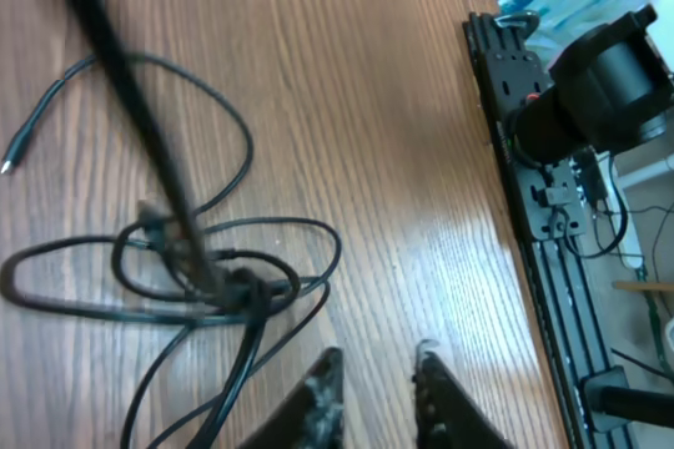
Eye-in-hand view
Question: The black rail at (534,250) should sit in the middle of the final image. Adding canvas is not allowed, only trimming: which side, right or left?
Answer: left

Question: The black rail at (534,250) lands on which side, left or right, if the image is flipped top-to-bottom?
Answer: right

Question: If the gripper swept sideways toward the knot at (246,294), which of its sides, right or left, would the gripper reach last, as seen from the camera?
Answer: left

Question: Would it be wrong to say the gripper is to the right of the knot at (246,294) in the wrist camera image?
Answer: no

